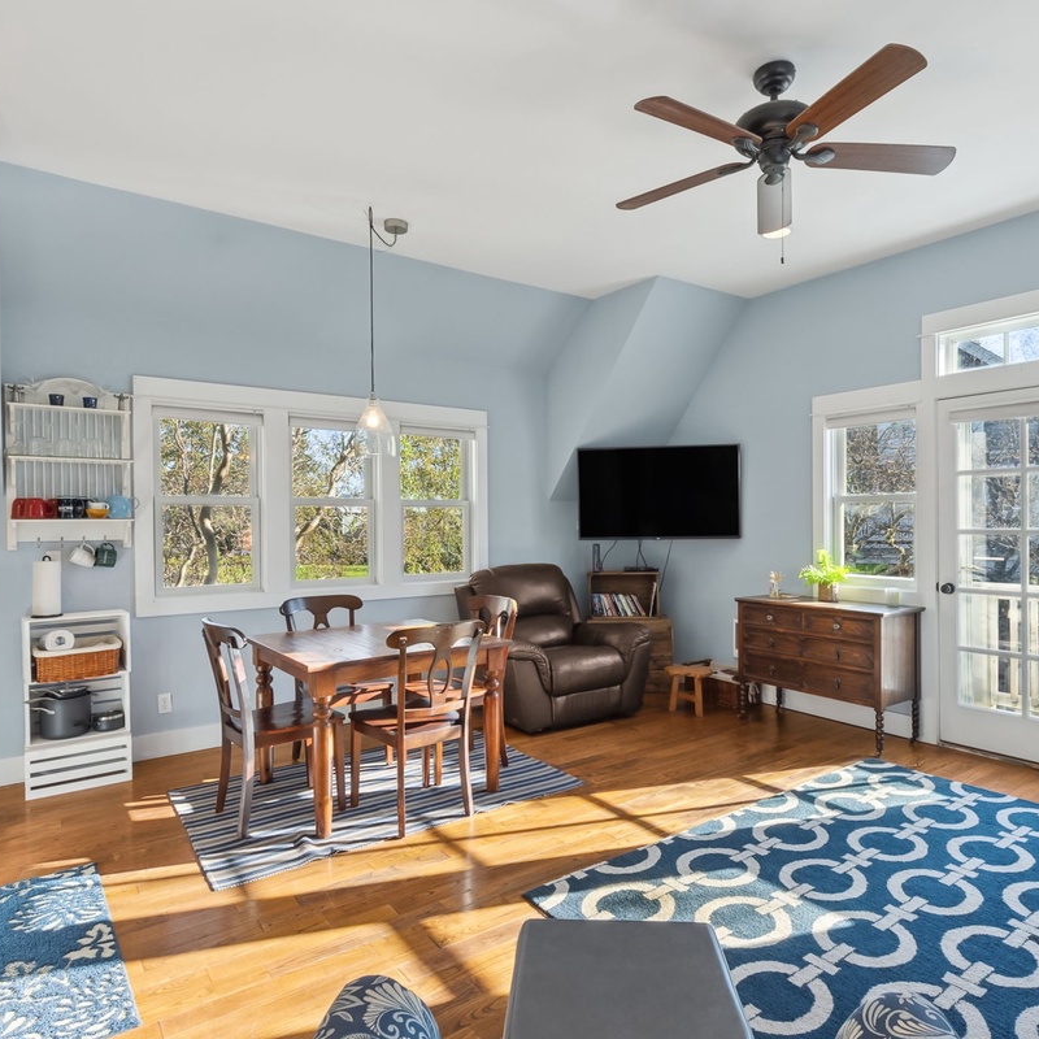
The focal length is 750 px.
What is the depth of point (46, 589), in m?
3.811
